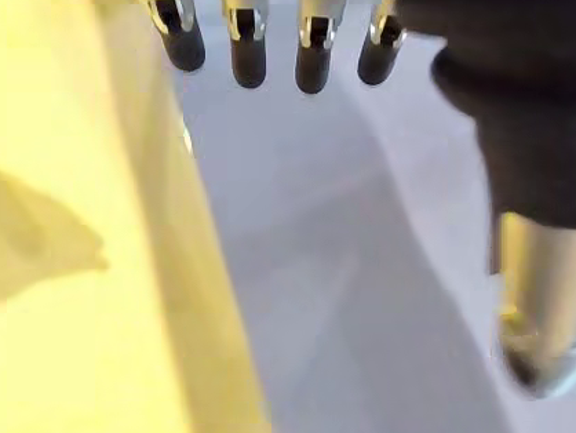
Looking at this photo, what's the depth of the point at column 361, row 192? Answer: 65.8cm
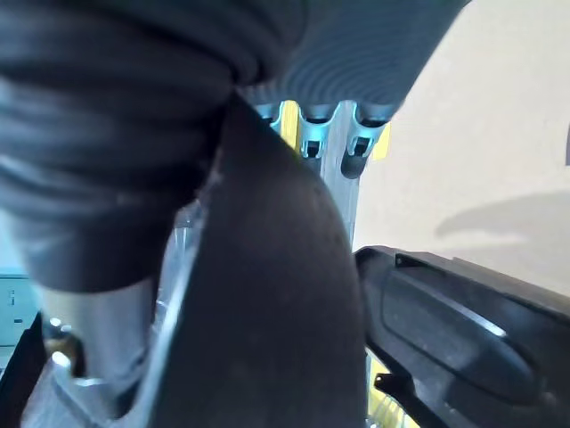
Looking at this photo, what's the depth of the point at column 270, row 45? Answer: 7.0cm
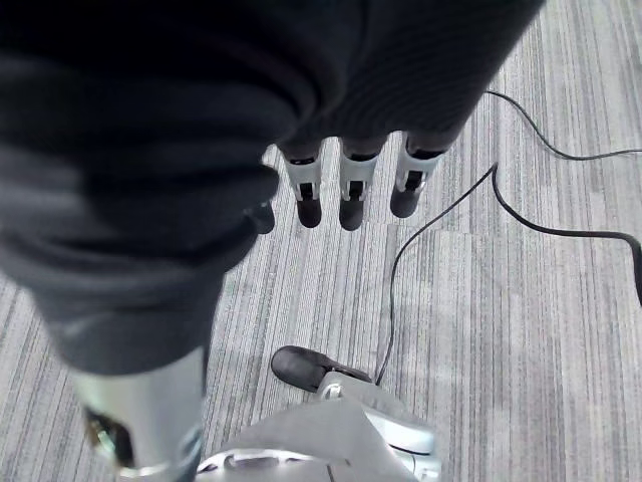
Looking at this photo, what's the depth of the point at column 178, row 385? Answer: 7.2cm
